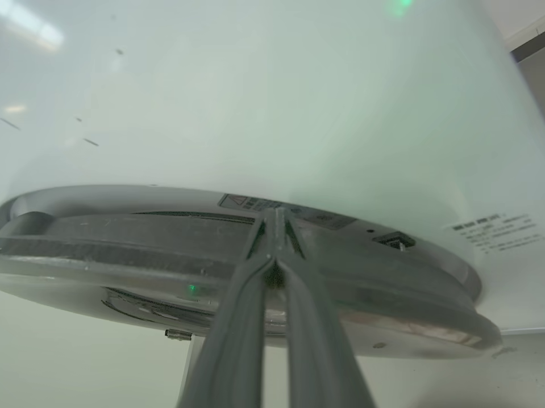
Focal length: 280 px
Which is further into the scene, the spot at column 66, row 93 or the spot at column 83, row 172?
the spot at column 83, row 172
What depth would a depth sensor at the camera report for the spot at column 541, row 42?
60 centimeters
What's the camera depth reading for the spot at column 524, row 33?
59 centimeters
What's the depth to the spot at column 42, row 96?
9 centimeters
